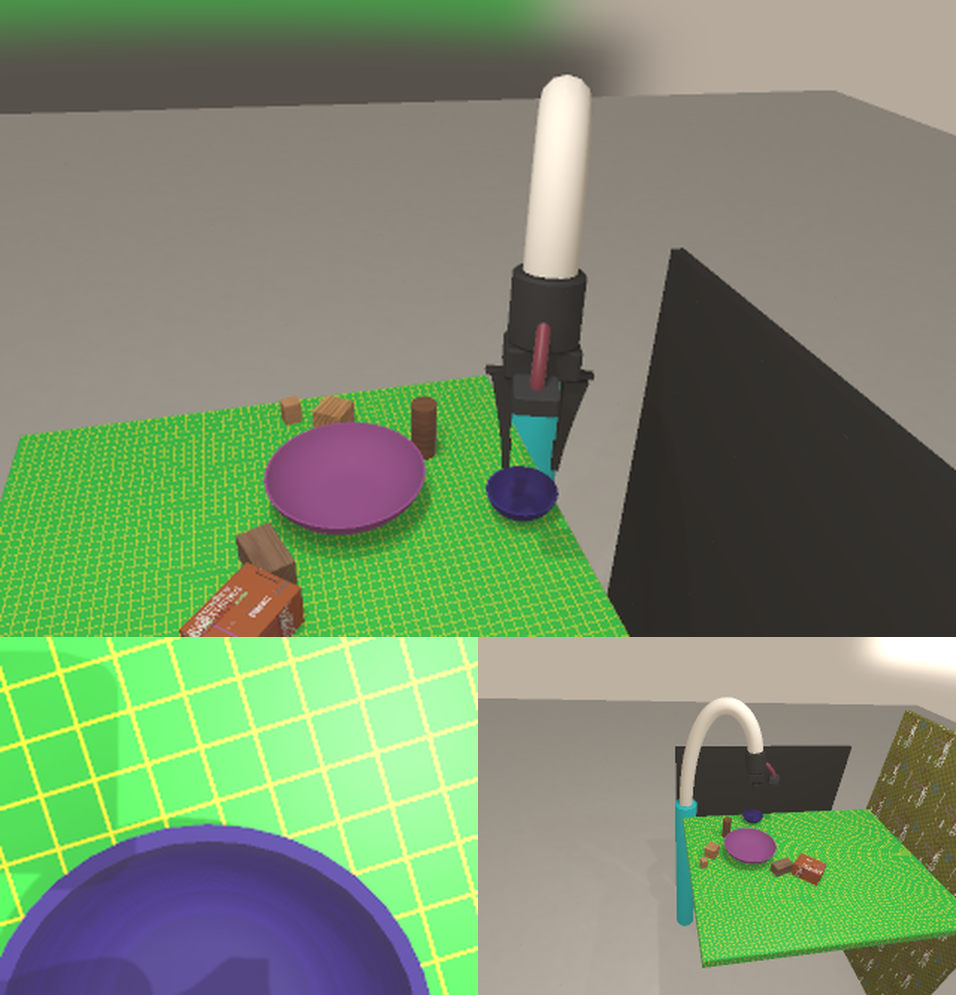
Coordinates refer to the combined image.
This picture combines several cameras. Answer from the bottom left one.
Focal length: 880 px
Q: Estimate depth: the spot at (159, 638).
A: 18.0 cm.
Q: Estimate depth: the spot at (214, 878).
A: 17.4 cm.
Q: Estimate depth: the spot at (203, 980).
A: 18.1 cm.
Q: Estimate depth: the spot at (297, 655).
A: 18.1 cm.
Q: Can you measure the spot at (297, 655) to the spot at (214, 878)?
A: 4.9 cm.
